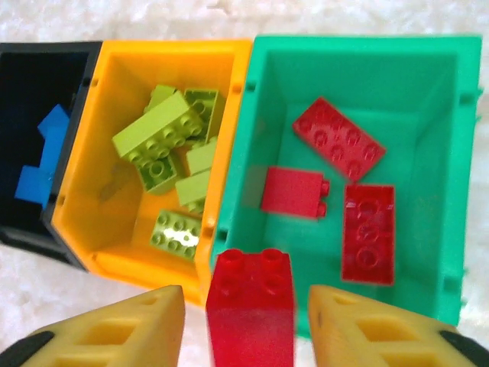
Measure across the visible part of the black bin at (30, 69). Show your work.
Physical size ≈ 18.2 cm
Opposite edges: (50, 43), (50, 258)
Size in the image = 258 - 43 = 215 px
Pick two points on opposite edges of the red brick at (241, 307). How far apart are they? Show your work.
Physical size ≈ 2.7 cm
Opposite edges: (207, 307), (294, 307)
Size in the image = 294 - 207 = 87 px
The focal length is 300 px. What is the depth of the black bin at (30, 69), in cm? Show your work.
Depth = focal length · physical size / size in the image = 300 · 18.2 / 215 = 25.4 cm
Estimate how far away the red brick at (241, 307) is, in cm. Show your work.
Depth = focal length · physical size / size in the image = 300 · 2.7 / 87 = 9.3 cm
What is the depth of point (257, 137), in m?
0.183
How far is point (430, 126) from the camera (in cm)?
18.3
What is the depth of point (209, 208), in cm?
17.4
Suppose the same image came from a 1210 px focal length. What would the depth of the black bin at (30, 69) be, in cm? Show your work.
Depth = focal length · physical size / size in the image = 1210 · 18.2 / 215 = 102.4 cm
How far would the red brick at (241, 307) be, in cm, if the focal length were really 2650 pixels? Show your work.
Depth = focal length · physical size / size in the image = 2650 · 2.7 / 87 = 82.2 cm
